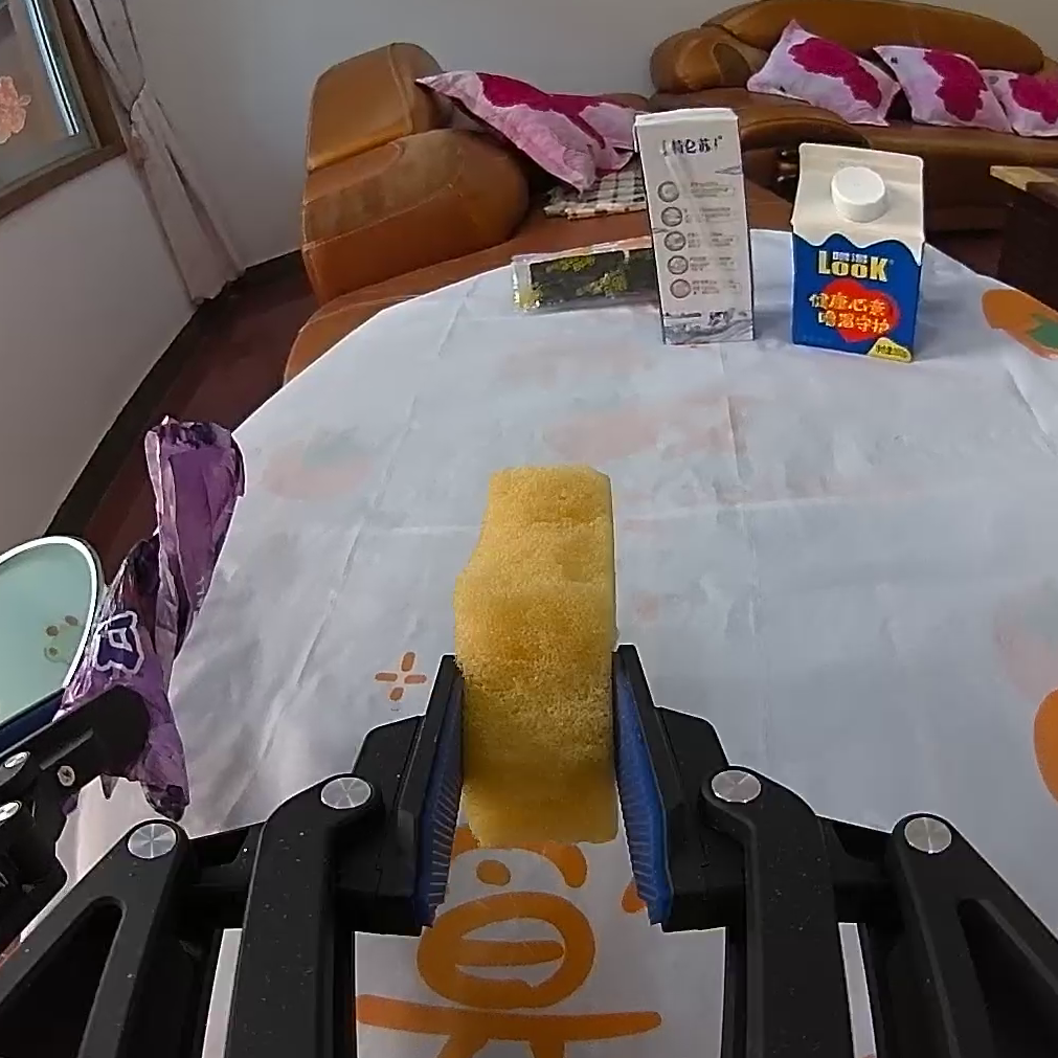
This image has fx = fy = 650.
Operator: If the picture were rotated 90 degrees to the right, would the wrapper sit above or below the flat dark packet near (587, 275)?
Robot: above
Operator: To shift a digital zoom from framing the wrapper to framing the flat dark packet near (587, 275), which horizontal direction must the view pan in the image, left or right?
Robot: right
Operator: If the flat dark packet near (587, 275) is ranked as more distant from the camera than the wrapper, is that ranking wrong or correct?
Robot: correct
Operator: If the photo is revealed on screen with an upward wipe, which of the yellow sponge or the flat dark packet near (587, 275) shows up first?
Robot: the yellow sponge
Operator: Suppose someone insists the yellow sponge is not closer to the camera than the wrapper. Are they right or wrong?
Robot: wrong
